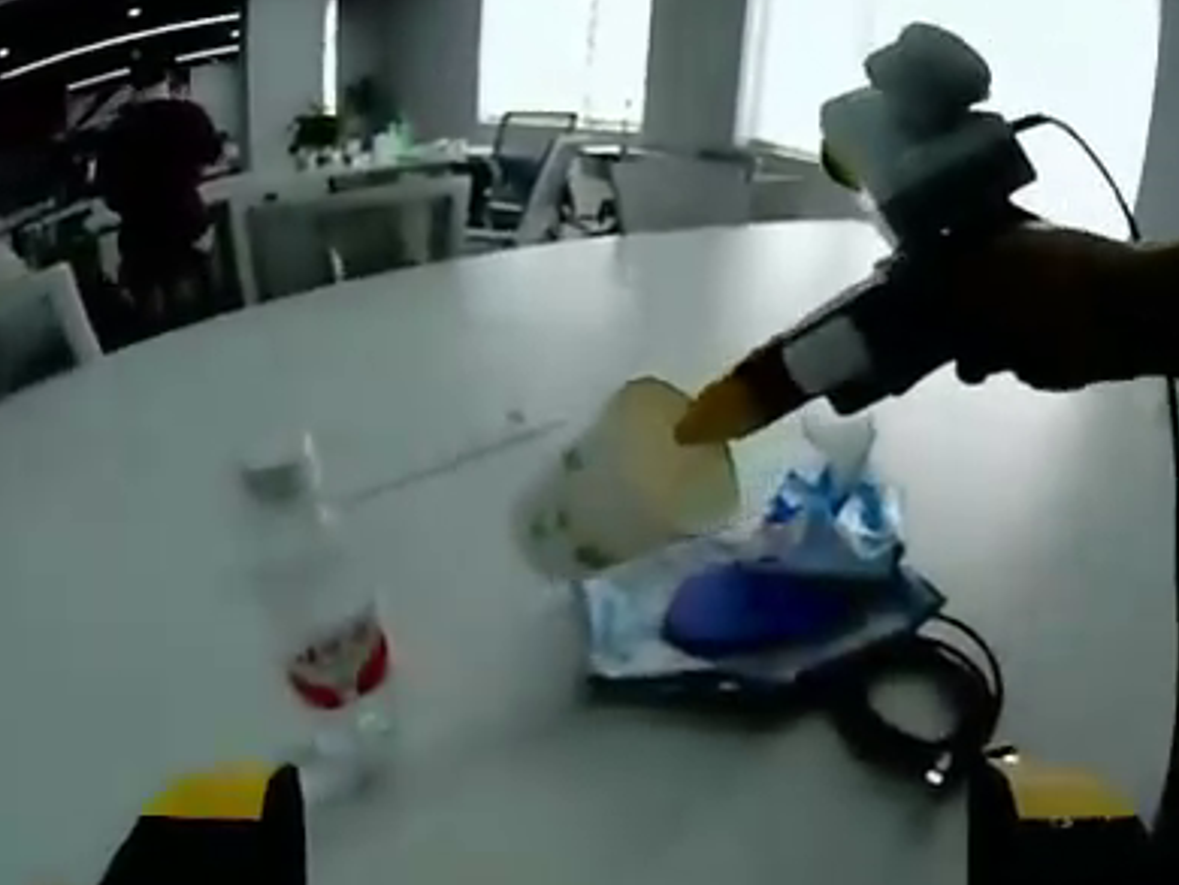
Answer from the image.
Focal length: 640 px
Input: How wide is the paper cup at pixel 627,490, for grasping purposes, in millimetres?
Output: 51 mm
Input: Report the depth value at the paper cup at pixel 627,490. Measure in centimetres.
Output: 22 cm
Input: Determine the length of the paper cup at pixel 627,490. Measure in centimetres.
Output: 7 cm
